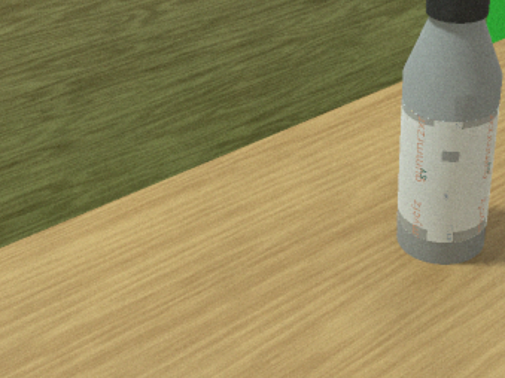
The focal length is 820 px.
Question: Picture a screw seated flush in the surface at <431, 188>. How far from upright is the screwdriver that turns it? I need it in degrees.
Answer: 90

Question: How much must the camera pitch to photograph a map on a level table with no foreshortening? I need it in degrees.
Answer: 56

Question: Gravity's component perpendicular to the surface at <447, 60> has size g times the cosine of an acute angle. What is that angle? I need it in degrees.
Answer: 68

